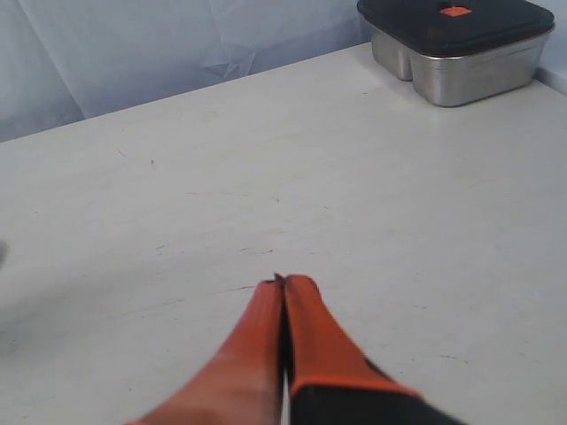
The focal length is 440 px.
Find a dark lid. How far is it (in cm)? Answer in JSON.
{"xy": [467, 27], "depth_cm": 46.7}
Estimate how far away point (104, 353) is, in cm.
32.4
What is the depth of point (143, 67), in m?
0.671
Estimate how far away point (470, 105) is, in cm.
49.1
